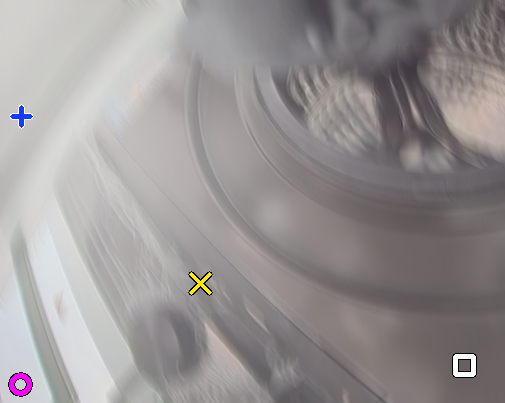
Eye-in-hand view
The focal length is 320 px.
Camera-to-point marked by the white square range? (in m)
0.14
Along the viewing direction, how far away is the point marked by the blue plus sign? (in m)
1.91
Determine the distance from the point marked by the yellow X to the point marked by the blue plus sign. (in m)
2.41
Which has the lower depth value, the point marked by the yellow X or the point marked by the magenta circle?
point marked by the yellow X
